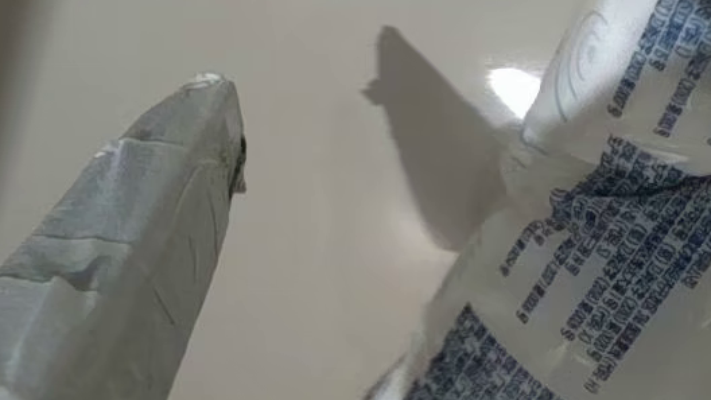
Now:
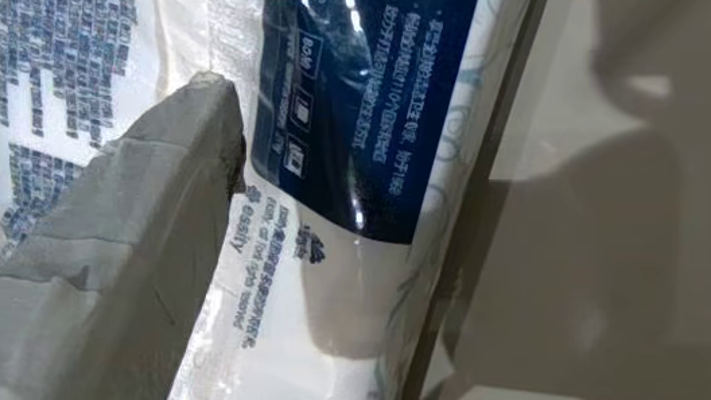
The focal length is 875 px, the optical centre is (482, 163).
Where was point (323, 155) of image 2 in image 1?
moved
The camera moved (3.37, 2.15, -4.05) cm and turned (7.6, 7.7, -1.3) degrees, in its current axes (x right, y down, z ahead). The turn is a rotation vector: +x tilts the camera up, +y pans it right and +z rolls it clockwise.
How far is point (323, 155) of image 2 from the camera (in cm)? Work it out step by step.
In image 1: it moved, so can't triangulate
Estimated depth ≈ 14.2 cm
